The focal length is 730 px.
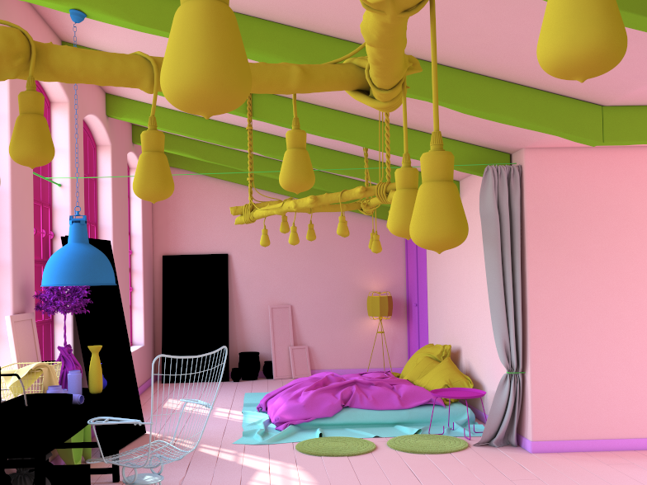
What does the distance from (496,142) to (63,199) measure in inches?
172

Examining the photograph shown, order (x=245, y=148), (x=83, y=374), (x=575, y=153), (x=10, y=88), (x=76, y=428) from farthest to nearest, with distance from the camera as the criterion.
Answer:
(x=245, y=148) → (x=83, y=374) → (x=575, y=153) → (x=10, y=88) → (x=76, y=428)

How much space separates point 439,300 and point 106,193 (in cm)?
491

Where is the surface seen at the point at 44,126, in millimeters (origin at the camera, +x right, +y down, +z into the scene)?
(-646, -268, 1674)

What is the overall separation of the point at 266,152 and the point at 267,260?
12.8 feet

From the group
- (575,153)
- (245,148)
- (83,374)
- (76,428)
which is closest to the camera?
(76,428)

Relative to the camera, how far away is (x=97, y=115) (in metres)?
8.73

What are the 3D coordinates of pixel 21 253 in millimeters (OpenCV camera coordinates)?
(-2446, 89, 5815)

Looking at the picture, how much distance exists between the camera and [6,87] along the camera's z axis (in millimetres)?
5683

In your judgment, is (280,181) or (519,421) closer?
(280,181)

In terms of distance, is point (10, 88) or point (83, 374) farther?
point (83, 374)

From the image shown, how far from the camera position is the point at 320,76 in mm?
2012

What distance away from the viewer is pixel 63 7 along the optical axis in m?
5.27

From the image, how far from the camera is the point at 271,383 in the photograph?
12010mm

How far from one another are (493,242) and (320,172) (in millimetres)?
4478

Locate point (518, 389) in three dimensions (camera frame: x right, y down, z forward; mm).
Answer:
(1898, 1436, 7175)

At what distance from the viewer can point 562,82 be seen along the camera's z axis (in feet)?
17.2

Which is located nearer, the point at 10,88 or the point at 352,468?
the point at 10,88

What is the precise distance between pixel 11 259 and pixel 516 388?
15.7ft

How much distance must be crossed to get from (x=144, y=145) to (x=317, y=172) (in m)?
9.48

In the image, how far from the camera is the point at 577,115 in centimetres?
548

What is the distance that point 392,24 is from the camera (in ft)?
4.45

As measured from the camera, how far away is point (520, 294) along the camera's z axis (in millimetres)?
7123
